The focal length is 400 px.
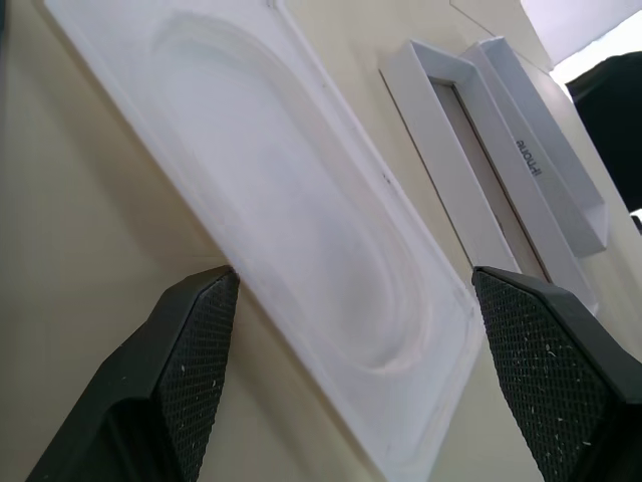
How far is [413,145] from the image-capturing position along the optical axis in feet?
0.75

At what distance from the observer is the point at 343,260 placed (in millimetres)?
141

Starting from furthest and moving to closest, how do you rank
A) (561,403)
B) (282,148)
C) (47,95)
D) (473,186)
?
(473,186), (282,148), (47,95), (561,403)

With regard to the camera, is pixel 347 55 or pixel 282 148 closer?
pixel 282 148

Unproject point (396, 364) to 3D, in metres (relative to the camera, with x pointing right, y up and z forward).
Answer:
(0.026, -0.042, 0.137)

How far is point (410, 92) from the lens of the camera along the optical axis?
0.22 metres

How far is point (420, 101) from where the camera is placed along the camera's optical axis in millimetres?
219

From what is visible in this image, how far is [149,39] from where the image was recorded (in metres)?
0.11

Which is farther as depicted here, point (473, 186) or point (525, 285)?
point (473, 186)

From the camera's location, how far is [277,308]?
0.11m

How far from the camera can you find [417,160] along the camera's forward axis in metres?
0.22

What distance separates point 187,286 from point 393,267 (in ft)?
0.32

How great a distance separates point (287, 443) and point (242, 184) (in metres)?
0.07

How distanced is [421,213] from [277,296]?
11.3 cm

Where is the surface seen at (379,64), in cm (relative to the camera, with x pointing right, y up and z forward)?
(3.5, 10.8, 23.9)

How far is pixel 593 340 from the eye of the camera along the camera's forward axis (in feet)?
0.21

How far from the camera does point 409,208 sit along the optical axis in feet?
0.61

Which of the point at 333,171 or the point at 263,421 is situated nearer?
the point at 263,421

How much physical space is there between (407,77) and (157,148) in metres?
0.17

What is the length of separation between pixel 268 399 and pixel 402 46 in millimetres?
202

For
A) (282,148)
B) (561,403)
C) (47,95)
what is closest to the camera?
(561,403)

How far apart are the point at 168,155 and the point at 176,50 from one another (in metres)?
0.04

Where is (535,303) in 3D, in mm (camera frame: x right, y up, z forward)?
(40, -12, 74)
